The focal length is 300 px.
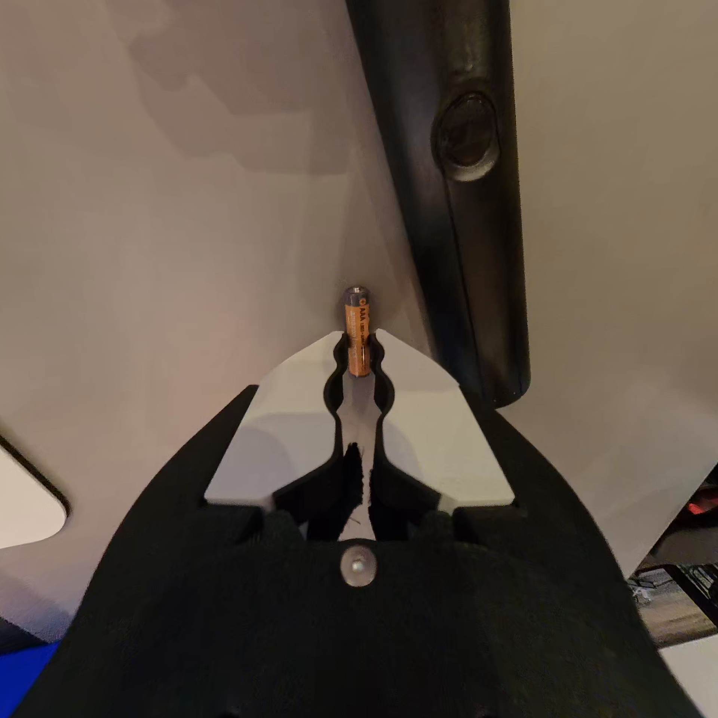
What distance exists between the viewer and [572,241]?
0.138m

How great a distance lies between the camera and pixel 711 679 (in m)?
3.169

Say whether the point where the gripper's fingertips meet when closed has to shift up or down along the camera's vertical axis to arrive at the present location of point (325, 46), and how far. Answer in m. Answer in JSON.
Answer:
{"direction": "up", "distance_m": 0.087}

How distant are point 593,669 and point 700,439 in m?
0.310

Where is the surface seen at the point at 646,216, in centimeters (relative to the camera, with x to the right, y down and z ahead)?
(13.1, -6.5, 13.7)

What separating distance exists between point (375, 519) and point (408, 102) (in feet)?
0.783

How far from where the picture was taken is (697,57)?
4.30 inches

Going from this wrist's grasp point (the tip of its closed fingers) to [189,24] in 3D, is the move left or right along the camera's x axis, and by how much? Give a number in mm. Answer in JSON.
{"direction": "left", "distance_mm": 49}

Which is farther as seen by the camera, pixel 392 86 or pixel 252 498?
pixel 392 86

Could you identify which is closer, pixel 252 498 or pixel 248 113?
pixel 252 498

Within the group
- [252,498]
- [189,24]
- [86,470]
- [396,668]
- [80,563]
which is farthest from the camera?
[80,563]

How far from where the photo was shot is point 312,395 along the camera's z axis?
9.0cm

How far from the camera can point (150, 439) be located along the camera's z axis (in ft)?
0.521

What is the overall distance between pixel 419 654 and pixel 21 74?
167mm

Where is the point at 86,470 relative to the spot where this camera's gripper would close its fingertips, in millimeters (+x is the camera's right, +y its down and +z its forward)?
(-147, 70, 19)

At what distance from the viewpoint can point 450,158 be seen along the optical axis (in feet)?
0.314

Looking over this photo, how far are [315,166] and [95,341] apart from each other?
0.117m

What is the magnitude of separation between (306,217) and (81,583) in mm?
290

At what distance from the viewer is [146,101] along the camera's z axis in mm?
94

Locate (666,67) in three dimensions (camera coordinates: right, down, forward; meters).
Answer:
(0.111, -0.105, 0.109)

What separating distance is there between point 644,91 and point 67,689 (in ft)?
0.709

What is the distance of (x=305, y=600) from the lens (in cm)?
4.5

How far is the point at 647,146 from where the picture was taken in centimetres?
12.2

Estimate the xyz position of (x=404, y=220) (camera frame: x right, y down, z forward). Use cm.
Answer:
(1.8, -5.3, 11.6)

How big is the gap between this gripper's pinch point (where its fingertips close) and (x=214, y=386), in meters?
0.076

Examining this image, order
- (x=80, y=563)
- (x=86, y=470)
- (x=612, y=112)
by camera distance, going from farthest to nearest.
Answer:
(x=80, y=563) → (x=86, y=470) → (x=612, y=112)

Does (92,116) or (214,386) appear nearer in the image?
(92,116)
